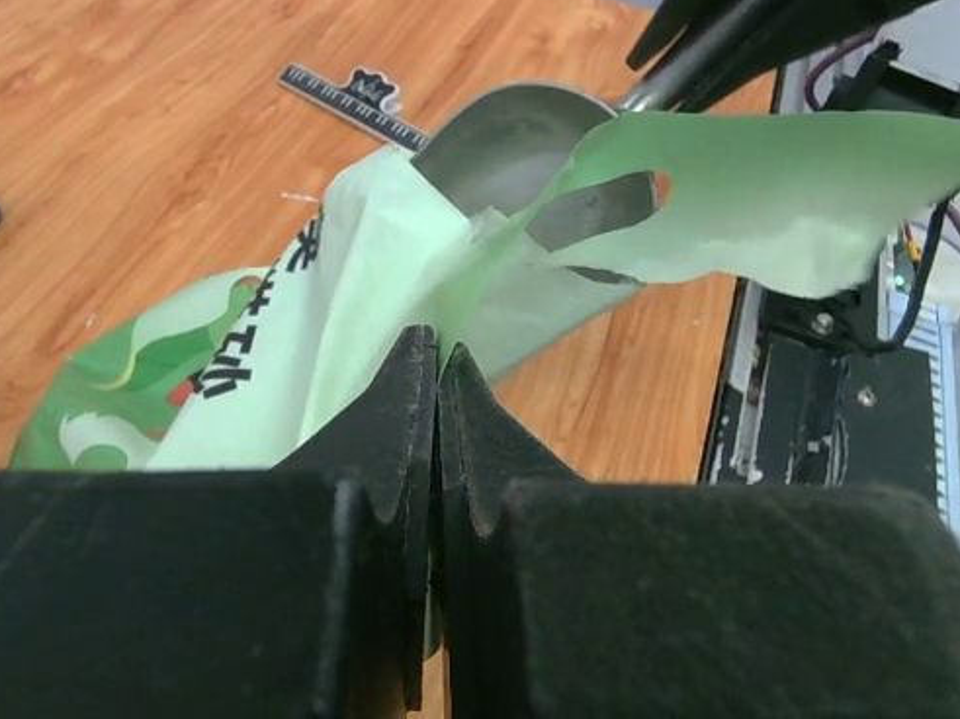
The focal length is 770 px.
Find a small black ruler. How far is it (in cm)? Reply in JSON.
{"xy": [364, 102], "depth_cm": 58.3}
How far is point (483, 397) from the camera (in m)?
0.11
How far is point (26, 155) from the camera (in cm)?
53.5
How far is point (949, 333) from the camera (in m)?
0.49
